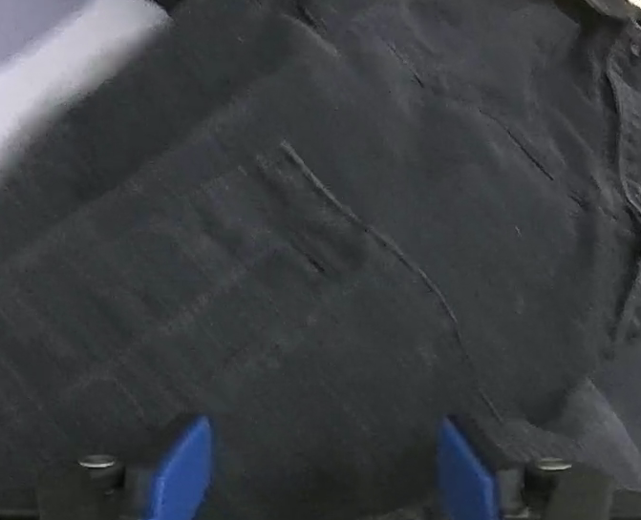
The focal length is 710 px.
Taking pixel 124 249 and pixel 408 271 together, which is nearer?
pixel 124 249

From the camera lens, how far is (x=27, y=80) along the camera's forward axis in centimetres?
24.5

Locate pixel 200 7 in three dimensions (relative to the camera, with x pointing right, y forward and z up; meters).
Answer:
(-0.046, 0.258, 0.096)

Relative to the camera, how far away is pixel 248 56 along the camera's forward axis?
273 mm

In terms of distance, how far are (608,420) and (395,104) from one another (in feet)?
0.516

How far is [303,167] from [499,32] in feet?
0.649

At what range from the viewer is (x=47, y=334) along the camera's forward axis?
0.646 ft

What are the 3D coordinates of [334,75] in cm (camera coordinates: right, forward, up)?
(0.6, 29.2, 7.7)

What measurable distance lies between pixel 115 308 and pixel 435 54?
0.212 metres

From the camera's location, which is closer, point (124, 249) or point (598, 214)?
point (124, 249)

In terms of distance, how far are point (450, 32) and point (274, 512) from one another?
0.896ft

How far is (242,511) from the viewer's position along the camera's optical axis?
0.191 metres

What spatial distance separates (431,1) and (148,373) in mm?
275

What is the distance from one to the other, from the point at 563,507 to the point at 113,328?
5.96 inches

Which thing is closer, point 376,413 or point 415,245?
point 376,413

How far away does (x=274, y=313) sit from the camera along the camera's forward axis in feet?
0.747

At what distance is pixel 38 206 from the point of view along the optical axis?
0.703 feet

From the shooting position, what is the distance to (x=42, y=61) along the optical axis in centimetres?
25.3

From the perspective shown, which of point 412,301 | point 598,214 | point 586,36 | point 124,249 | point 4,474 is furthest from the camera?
point 586,36

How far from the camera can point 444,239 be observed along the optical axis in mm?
274

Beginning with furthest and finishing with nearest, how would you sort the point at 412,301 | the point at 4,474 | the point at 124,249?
the point at 412,301 → the point at 124,249 → the point at 4,474

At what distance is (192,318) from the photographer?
21.7cm

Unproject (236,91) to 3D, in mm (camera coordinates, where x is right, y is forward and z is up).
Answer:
(-32, 268, 64)
